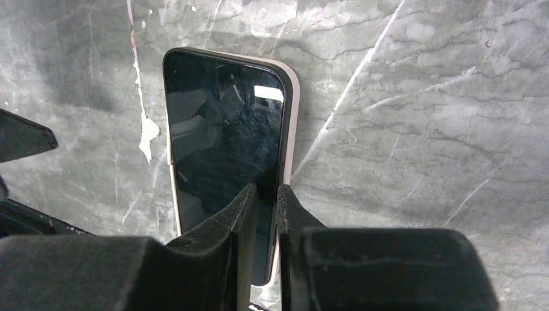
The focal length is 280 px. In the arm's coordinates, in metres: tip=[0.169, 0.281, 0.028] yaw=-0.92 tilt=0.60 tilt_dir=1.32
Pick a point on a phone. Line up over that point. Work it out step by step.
Phone: at (233, 92)
Going straight down, the gripper lands at: (268, 189)
Offset right in the image ~ -0.015 m
Offset up in the image ~ 0.052 m
Image right, in the arm's axes = (cos(yaw), sin(yaw)) = (cos(-0.92), sin(-0.92)) = (0.606, -0.796)
Image up, in the arm's axes = (-sin(yaw), cos(yaw)) = (0.796, 0.606)
Move = offset right * image right + offset up * image up = -0.015 * (0.606, -0.796) + 0.052 * (0.796, 0.606) = (0.032, 0.043) m
Goal = tip + move = (0.169, 0.281) + (0.032, 0.043) = (0.201, 0.324) m
Length of the move = sqrt(0.032**2 + 0.043**2) = 0.054 m
Already lined up (within 0.02 m)? 0.054 >= 0.02, so no
